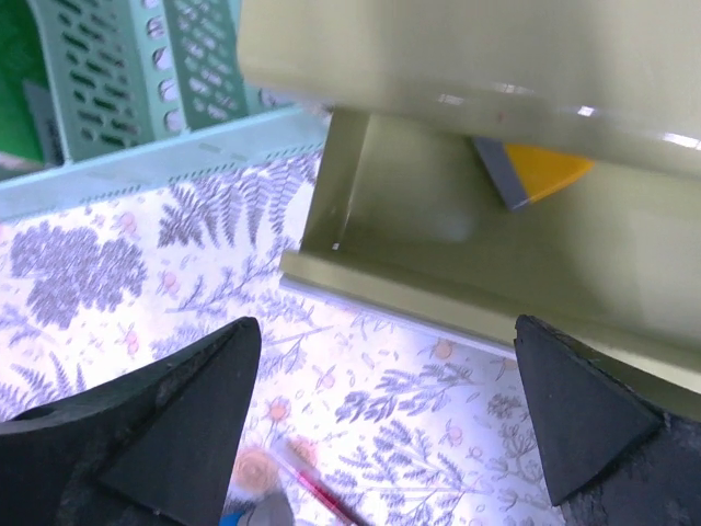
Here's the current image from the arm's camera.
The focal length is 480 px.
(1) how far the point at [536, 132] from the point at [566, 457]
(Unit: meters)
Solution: ~0.094 metres
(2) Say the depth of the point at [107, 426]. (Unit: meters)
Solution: ~0.073 metres
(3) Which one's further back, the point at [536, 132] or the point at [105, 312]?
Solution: the point at [105, 312]
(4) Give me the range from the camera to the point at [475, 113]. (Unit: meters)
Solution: ~0.146 metres
